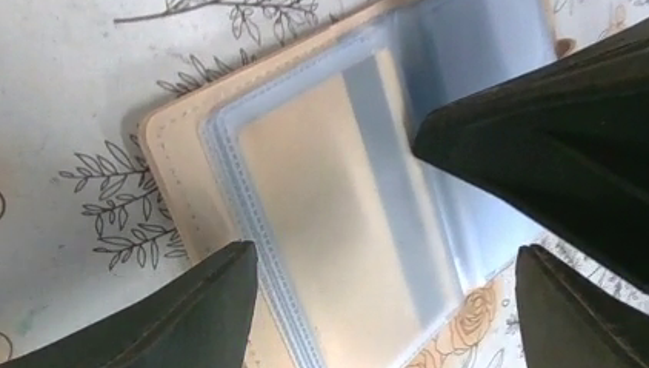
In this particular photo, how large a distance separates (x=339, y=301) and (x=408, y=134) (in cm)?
5.2

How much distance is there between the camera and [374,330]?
19.2cm

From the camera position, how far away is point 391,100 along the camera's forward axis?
188 mm

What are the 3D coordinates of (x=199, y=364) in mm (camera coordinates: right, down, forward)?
(-20, 29, 110)

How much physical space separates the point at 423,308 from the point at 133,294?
0.092 metres

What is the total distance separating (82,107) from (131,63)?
0.014 metres

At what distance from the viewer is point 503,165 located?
0.175m

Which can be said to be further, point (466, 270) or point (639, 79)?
point (466, 270)

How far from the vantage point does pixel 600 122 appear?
15.4cm

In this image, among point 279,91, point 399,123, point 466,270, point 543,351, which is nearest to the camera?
point 543,351

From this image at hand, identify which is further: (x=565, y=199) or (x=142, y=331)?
(x=565, y=199)

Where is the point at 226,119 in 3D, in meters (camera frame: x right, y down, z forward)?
(-0.022, -0.015, 0.155)

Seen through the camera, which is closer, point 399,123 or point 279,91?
point 279,91

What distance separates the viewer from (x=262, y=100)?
15.9 centimetres

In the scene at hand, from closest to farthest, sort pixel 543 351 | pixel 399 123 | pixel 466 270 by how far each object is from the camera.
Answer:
pixel 543 351
pixel 399 123
pixel 466 270

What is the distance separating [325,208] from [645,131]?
8.2 centimetres

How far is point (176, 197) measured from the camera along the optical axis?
151 millimetres

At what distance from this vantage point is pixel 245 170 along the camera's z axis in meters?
0.160

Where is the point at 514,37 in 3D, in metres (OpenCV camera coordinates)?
(0.066, -0.051, 0.224)

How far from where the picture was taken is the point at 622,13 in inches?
10.99

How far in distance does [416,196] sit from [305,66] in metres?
0.056

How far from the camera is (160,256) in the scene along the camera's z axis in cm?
15.2

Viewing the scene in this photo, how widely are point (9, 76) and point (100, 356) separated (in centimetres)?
6.6
